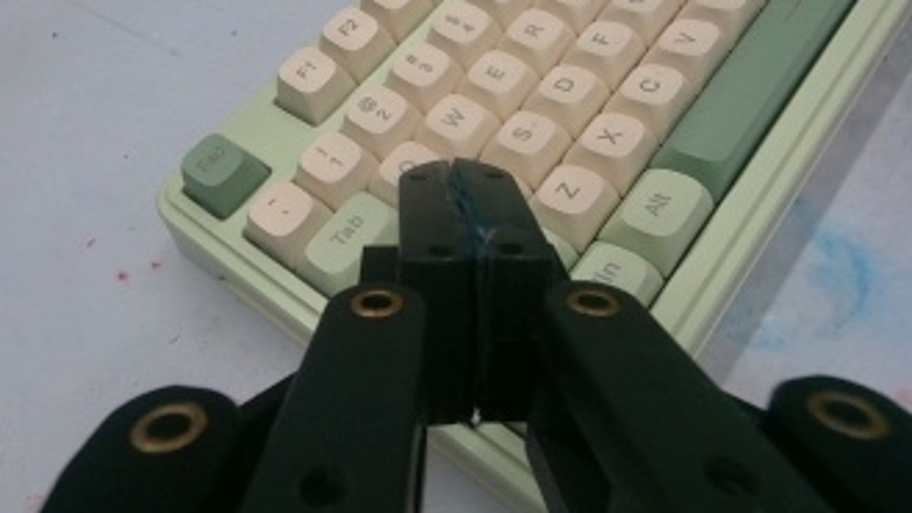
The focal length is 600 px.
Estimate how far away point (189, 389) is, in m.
0.07
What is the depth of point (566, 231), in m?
0.14
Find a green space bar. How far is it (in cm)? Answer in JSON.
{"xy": [719, 134], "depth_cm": 14.1}
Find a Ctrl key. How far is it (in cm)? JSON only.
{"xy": [225, 173], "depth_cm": 15.9}
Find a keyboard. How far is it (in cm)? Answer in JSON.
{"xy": [625, 56], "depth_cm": 16.0}
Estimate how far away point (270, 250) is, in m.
0.15
